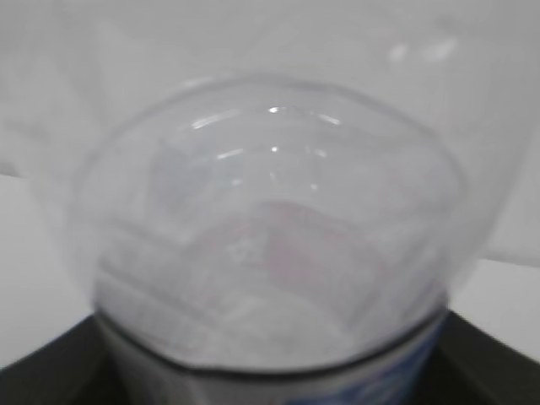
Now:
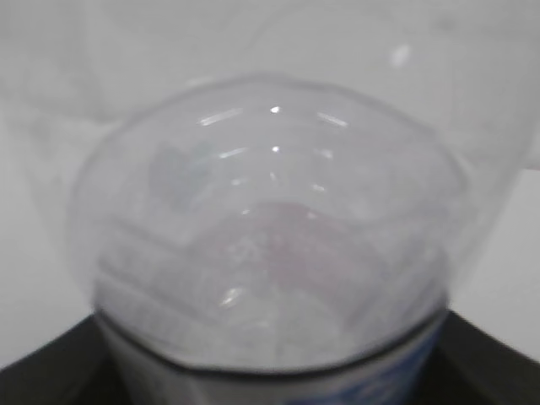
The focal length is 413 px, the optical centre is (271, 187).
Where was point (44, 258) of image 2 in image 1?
[56, 330]
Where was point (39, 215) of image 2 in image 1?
[52, 287]
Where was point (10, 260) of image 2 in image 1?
[25, 330]
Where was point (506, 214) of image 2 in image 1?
[471, 306]
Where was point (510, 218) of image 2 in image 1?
[475, 309]
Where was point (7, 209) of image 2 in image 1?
[24, 280]
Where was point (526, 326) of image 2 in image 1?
out of view
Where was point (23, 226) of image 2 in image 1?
[38, 297]
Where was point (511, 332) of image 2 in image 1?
out of view
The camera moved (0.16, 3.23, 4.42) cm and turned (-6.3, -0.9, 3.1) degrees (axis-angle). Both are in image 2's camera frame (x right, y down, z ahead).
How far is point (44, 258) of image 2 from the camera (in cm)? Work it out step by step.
Match in image 1: (56, 330)
Lens distortion: small
Without the rotation = (56, 330) rotated by (6.3, 0.9, -3.1) degrees = (77, 291)
Shift in x = 77 - 44 = 33 px
Pixels from centre = 77 - 271 = -194 px
Depth = (focal length · move right - pixels from centre · move ahead) / shift = (413 · 0.16 - (-194) · 4.42) / 33 = (66.08 - (-857.48)) / 33 = 923.56 / 33 = 28.0 cm
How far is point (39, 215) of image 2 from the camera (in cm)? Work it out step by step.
Match in image 1: (52, 287)
Lens distortion: small
Without the rotation = (52, 287) rotated by (6.3, 0.9, -3.1) degrees = (69, 250)
Shift in y = 250 - 215 = 35 px
Pixels from centre = 250 - 187 = 63 px
Depth = (focal length · move down - pixels from centre · move ahead) / shift = (413 · 3.23 - 63 · 4.42) / 35 = (1333.99 - 278.46) / 35 = 1055.53 / 35 = 30.2 cm
